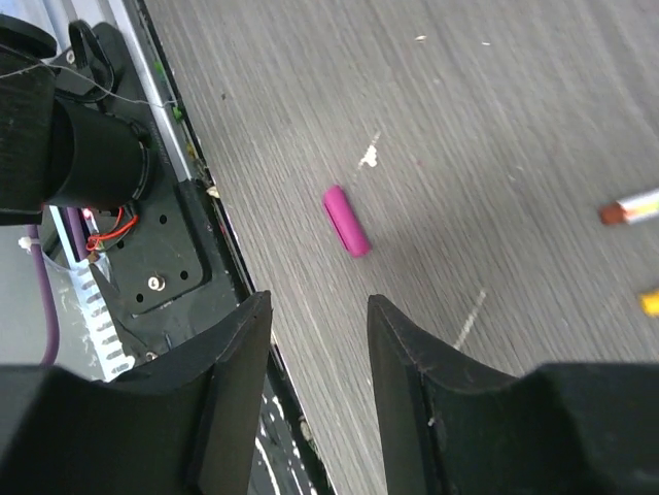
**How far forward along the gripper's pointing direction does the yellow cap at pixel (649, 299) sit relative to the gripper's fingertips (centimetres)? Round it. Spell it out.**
two centimetres

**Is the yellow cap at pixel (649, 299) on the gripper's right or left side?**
right

